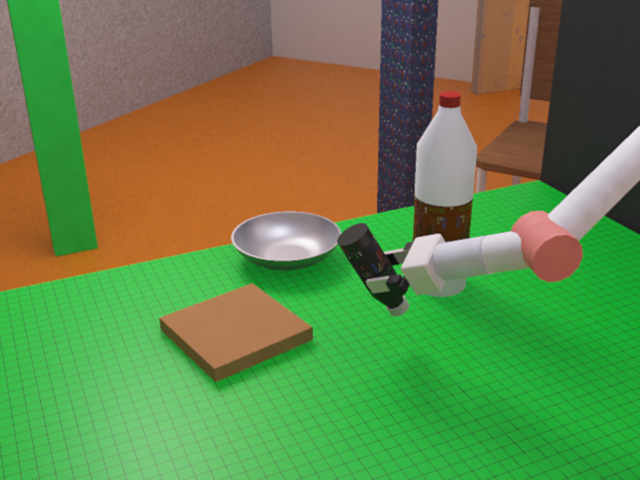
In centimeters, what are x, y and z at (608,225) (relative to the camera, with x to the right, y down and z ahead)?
(53.1, -2.7, 144.3)

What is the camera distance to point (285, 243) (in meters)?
1.384

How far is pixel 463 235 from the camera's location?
1.188 metres

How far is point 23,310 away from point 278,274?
0.400 meters

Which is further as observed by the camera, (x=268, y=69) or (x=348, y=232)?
(x=268, y=69)

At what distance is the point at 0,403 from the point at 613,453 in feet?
2.479

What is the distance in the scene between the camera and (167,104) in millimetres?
4309

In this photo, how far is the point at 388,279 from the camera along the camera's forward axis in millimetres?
1013

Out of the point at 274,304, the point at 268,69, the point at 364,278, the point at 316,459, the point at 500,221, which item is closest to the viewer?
the point at 316,459

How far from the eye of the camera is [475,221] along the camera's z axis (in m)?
1.465

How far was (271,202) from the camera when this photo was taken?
3119 mm

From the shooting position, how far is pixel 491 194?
1576mm

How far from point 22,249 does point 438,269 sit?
2.167 m

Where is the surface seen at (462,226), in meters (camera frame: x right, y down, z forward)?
(0.214, -0.020, 1.178)

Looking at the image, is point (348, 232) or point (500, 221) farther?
point (500, 221)

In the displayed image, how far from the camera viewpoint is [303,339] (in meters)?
1.110

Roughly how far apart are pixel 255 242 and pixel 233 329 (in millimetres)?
290
